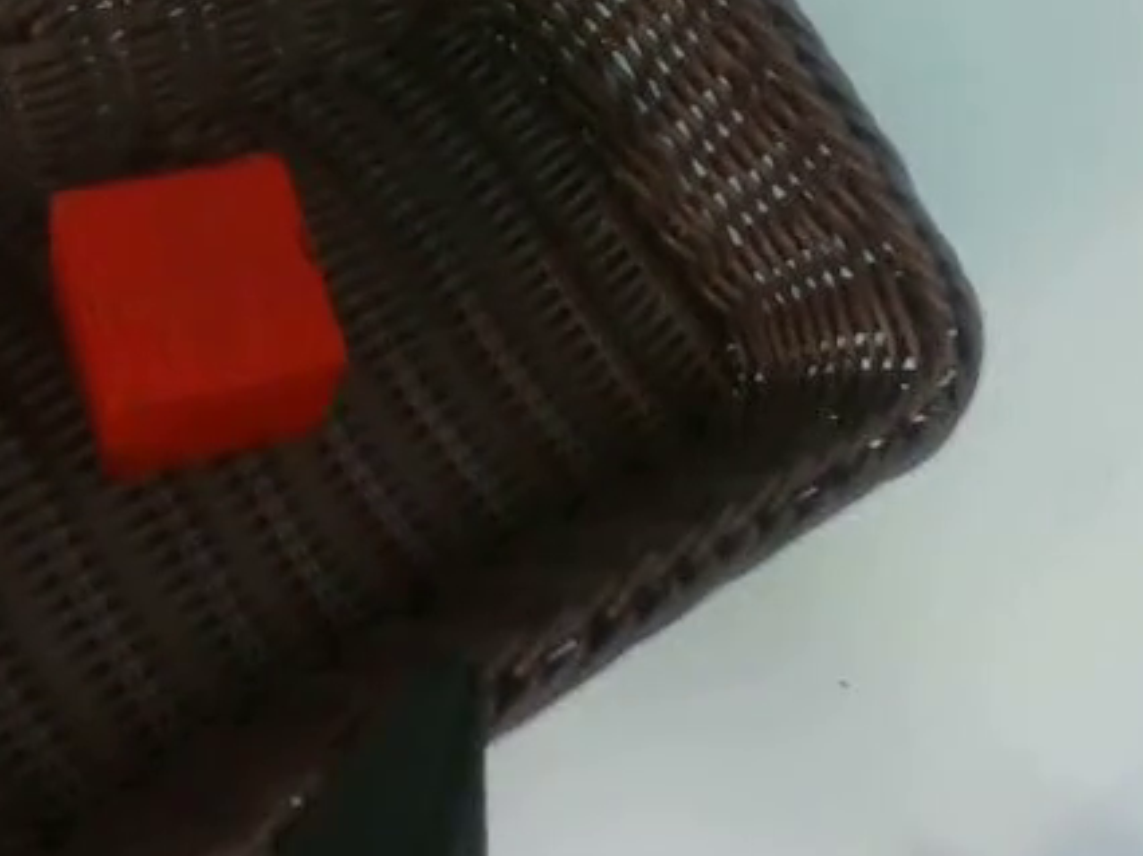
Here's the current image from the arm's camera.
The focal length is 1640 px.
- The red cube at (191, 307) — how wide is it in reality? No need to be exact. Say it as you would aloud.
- five centimetres
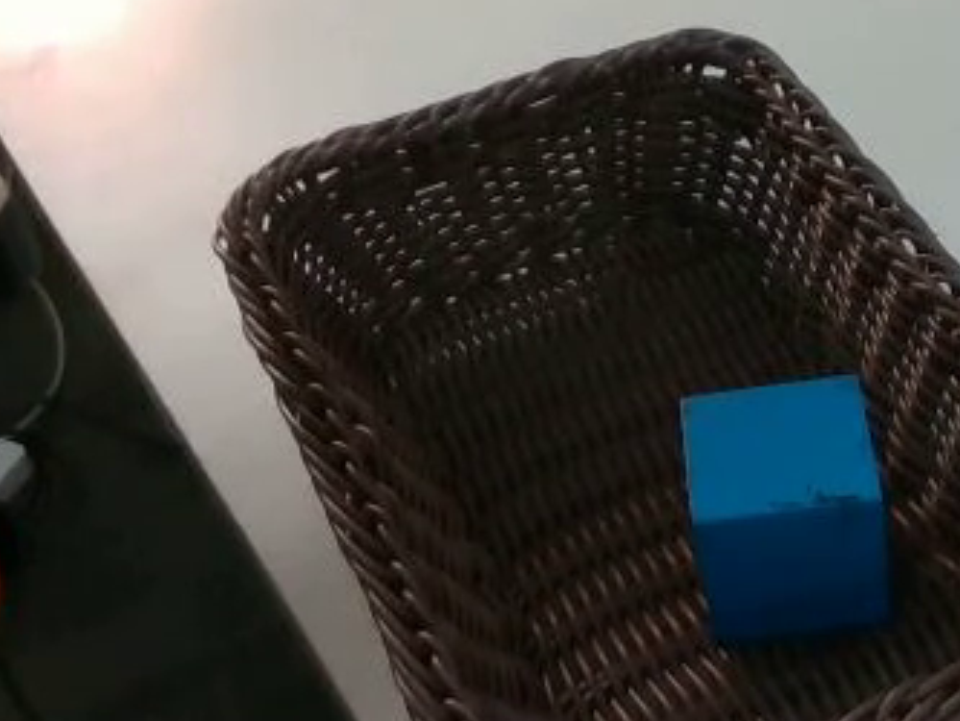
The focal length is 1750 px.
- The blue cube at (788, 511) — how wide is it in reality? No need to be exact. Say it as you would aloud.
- five centimetres
